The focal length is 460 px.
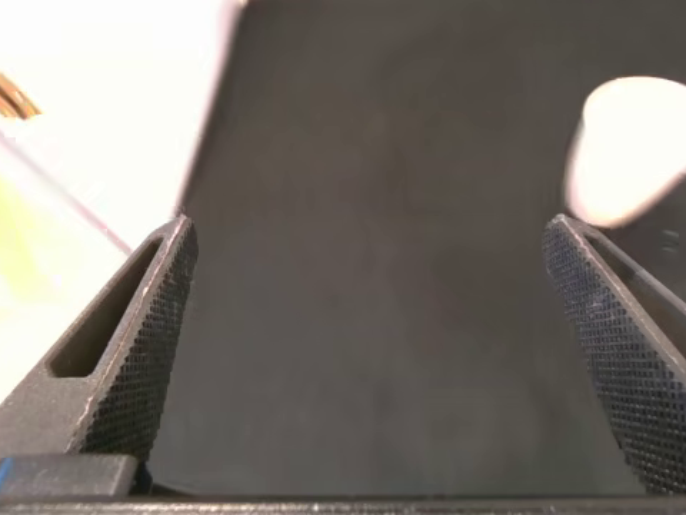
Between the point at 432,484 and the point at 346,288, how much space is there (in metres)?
0.169

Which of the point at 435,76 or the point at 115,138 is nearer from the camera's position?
the point at 115,138

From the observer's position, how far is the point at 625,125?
358 millimetres

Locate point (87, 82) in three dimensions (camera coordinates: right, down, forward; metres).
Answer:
(-0.220, -0.151, 0.387)

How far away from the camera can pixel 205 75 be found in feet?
1.837

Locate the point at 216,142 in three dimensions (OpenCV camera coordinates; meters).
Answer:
(-0.148, -0.135, 0.534)

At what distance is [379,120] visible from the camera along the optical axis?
515 mm

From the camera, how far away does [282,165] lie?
0.500 meters

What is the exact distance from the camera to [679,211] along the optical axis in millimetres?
406

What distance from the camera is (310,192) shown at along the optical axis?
1.558 feet

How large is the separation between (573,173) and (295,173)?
0.867ft

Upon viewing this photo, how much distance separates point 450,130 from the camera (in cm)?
49.2

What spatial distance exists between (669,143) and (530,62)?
0.231 metres

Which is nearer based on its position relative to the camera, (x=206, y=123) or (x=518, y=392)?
(x=518, y=392)

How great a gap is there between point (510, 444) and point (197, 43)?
528 mm

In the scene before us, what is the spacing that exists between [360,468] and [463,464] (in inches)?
2.88

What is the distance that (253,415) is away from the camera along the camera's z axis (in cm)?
36.5

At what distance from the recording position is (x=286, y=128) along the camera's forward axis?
53.1 centimetres

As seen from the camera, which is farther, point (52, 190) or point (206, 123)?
point (206, 123)

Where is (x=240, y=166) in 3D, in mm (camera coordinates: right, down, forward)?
(-114, -101, 509)

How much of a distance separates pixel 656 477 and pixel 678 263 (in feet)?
1.237
